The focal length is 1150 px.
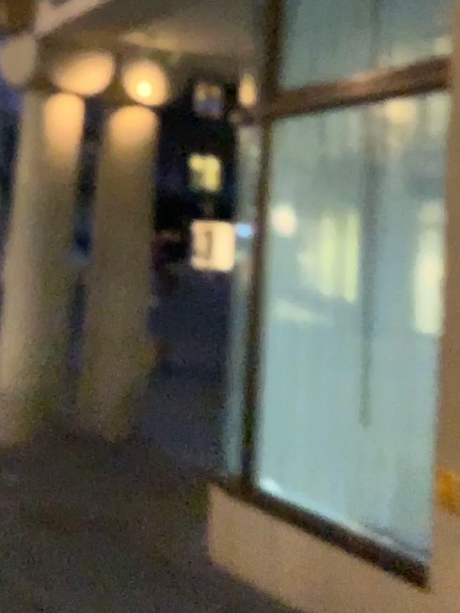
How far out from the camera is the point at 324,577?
4463 millimetres

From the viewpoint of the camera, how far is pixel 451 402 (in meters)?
3.64

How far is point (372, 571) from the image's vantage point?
4179mm

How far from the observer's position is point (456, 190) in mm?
3611
